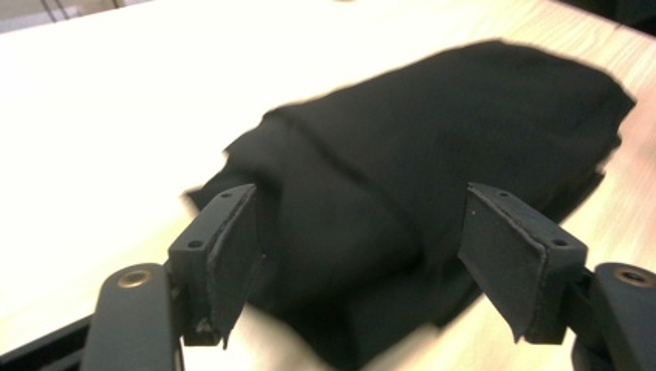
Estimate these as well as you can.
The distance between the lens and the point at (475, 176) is 21.6 centimeters.
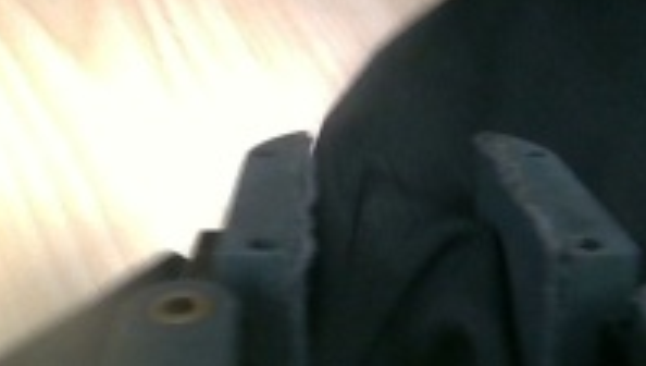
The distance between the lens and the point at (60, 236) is 12.6 centimeters.
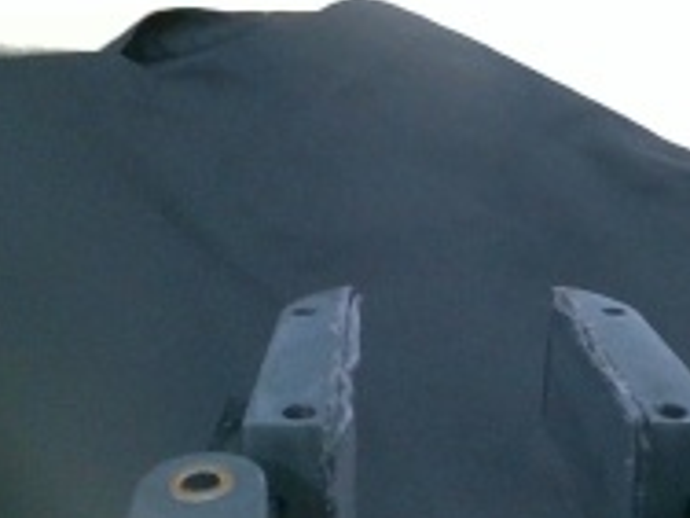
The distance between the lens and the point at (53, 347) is 27.2 centimeters.
